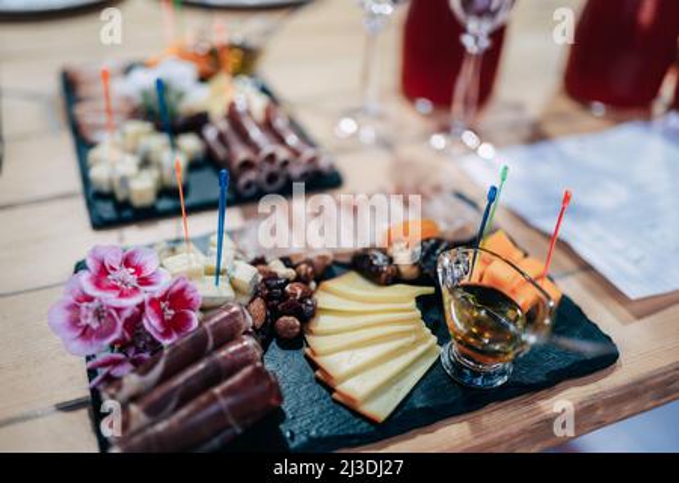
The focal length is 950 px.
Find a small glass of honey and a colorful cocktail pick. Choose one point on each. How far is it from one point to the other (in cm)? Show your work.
Small glass of honey: pixel (489, 316), depth ~ 51.8 cm
Colorful cocktail pick: pixel (221, 219), depth ~ 51.6 cm
Difference in the image plane ~ 15.5 cm
Depth difference = 51.8 - 51.6 = 0.2 cm
Distance = sqrt(difference in the image plane**2 + depth difference**2) = sqrt(15.5**2 + 0.2**2) = 15.5 cm
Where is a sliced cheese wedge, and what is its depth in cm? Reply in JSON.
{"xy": [359, 337], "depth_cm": 52.4}
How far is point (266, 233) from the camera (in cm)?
61.2
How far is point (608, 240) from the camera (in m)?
0.64
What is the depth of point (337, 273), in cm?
58.6
